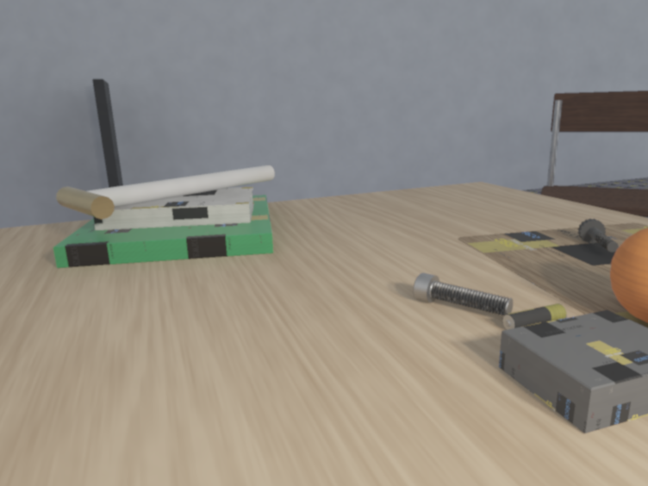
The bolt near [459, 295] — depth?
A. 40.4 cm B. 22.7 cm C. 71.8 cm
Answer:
A. 40.4 cm
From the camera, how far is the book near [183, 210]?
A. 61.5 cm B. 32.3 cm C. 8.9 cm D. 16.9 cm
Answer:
A. 61.5 cm
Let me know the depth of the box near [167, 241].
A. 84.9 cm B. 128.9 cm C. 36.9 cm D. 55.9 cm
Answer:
D. 55.9 cm
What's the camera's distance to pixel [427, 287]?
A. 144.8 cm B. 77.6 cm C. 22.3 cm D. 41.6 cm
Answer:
D. 41.6 cm
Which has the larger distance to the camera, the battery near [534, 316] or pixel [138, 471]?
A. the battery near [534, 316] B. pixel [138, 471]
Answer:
A. the battery near [534, 316]
